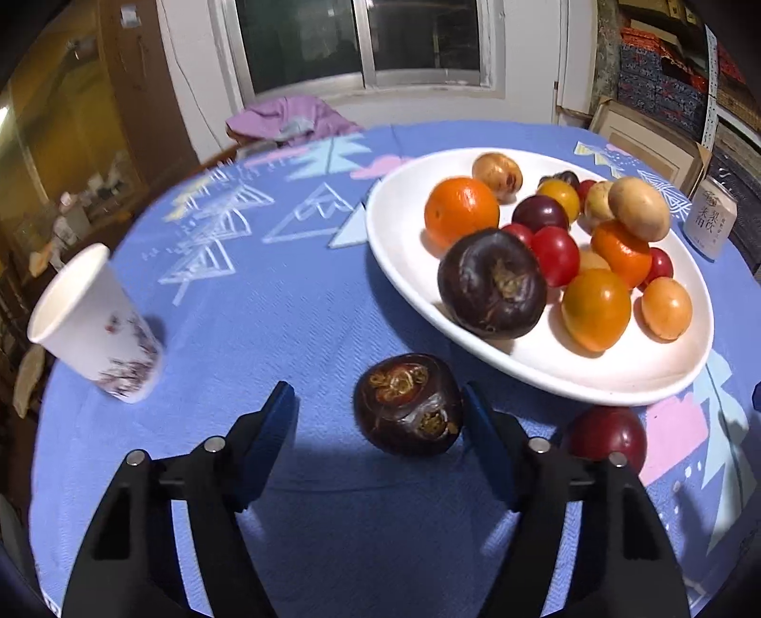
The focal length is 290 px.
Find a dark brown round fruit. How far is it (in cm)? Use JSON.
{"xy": [409, 411], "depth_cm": 9.9}
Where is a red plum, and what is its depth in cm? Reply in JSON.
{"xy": [607, 440], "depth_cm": 7.2}
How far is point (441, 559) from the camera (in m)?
0.080
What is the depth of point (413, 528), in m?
0.090
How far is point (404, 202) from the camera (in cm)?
19.5
